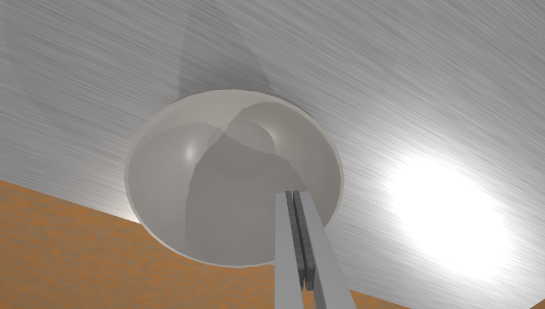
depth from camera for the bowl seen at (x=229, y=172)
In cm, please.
32.3 cm
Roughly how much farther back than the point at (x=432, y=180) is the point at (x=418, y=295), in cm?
11.5 cm
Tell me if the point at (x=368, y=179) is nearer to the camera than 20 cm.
no
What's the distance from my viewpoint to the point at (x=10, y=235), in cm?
136.9 cm
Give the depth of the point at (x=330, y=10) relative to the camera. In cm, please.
24.9 cm
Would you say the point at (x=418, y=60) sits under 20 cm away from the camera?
no
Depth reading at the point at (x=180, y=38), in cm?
25.5 cm
